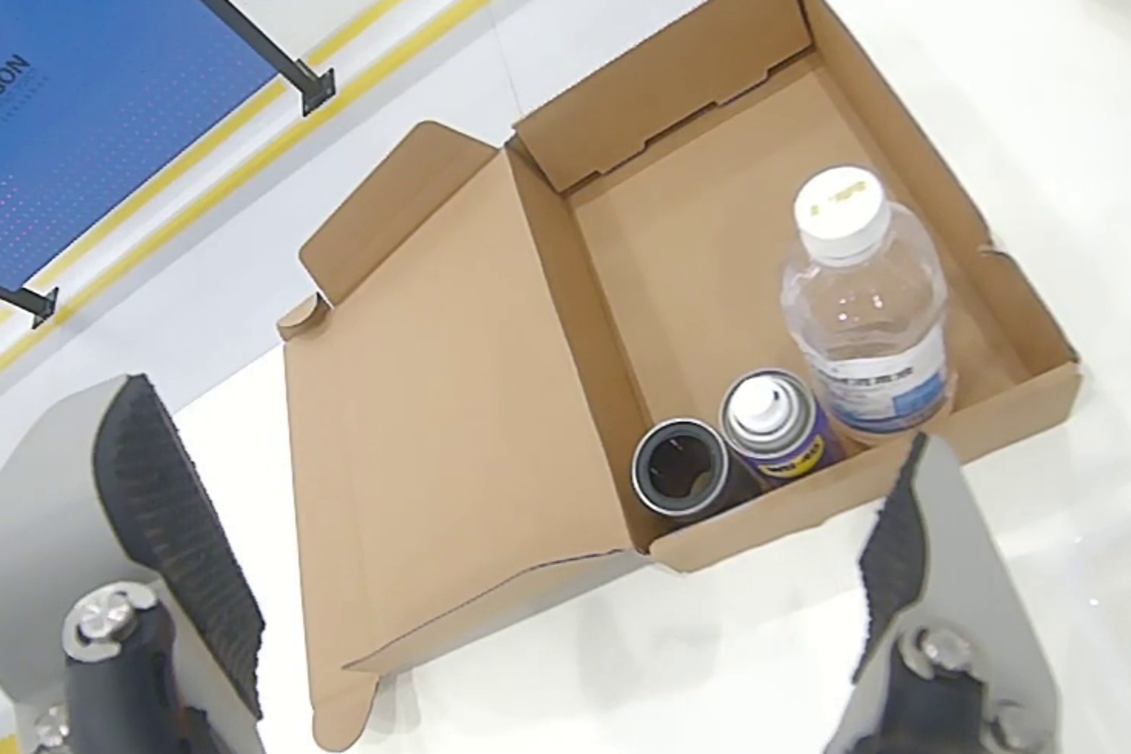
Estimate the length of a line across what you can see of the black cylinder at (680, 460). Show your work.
Physical size ≈ 5.3 cm
Endpoints: (659, 423), (711, 514)
Size in the image = √((711 − 659)² + (514 − 423)²) = 105 px
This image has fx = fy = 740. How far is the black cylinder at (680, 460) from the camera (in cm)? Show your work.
Depth = focal length × physical size / size in the image = 740 × 5.3 / 105 = 37.4 cm
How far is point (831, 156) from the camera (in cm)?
46.4
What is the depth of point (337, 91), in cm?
235.0
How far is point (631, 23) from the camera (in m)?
1.788
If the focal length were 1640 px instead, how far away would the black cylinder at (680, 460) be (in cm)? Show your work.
Depth = focal length × physical size / size in the image = 1640 × 5.3 / 105 = 82.8 cm
